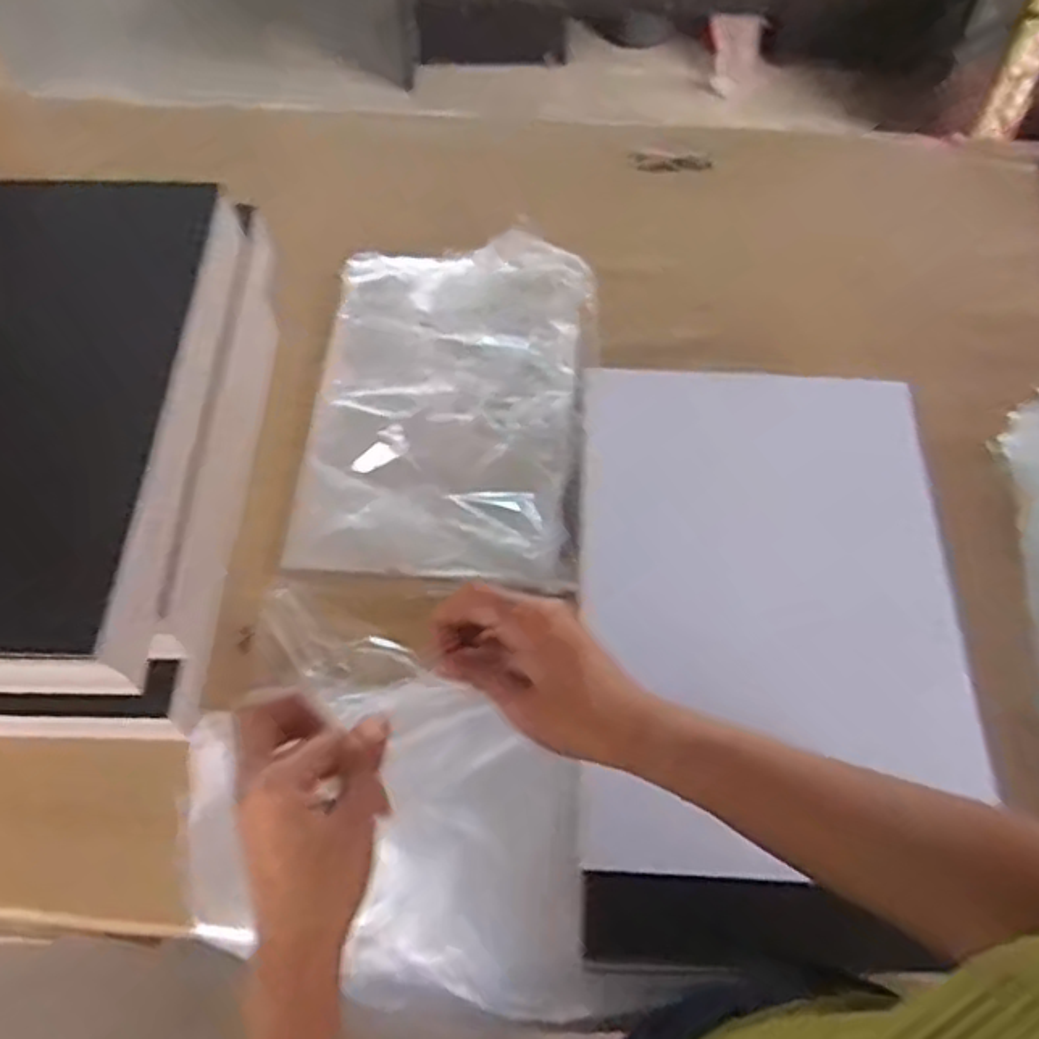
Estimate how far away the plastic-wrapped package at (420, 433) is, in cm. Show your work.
Opposite edges: (514, 228), (514, 586)
Physical size ≈ 30.3 cm
Apparent size = 586 - 228 = 358 px
Focal length ≈ 930 px
Distance from the camera = focal length × physical size / apparent size = 930 × 30.3 / 358 = 78.7 cm
